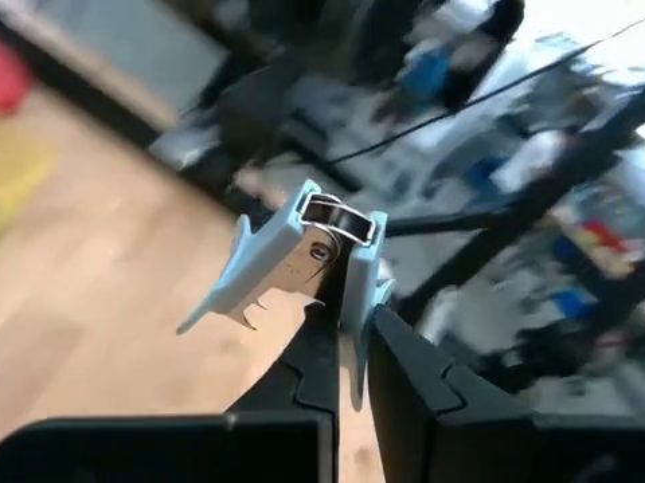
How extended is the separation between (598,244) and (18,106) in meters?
4.36

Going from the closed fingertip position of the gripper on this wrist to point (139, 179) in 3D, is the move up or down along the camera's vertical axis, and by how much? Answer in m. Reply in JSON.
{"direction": "up", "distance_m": 0.096}

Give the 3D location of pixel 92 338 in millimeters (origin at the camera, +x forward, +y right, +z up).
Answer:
(332, -180, -76)

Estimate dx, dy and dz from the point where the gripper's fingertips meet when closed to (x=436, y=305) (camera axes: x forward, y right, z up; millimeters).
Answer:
(535, 160, -74)

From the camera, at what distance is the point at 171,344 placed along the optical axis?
38.0 cm

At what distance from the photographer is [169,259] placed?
1.496 feet

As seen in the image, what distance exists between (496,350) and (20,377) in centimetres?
74.2

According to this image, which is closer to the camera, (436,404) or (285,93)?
(436,404)

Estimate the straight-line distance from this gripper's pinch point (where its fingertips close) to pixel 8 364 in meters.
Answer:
0.28

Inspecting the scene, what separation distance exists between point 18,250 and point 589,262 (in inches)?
172.64

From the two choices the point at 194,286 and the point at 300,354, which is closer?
the point at 300,354

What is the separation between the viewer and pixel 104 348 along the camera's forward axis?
0.33m

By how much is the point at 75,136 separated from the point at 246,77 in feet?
0.70

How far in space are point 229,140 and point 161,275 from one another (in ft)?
0.75

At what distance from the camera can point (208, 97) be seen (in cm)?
80.1

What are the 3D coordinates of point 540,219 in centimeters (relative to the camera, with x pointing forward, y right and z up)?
(57.7, 28.5, 2.9)

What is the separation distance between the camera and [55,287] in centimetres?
34.3

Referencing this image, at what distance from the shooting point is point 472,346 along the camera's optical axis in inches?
30.93

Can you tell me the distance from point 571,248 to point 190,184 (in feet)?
14.19

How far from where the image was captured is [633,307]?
73.2cm

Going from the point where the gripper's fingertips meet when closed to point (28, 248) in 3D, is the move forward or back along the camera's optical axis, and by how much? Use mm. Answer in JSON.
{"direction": "forward", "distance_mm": 241}

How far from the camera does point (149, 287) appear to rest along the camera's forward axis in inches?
16.12

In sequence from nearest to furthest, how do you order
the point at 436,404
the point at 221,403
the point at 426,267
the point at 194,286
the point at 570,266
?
the point at 436,404
the point at 221,403
the point at 194,286
the point at 426,267
the point at 570,266

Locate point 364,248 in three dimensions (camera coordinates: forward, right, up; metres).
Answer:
(0.097, 0.009, -0.002)

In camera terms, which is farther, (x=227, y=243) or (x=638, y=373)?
(x=638, y=373)

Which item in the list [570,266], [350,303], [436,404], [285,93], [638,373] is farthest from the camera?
[570,266]

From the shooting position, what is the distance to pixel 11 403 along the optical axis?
264 mm
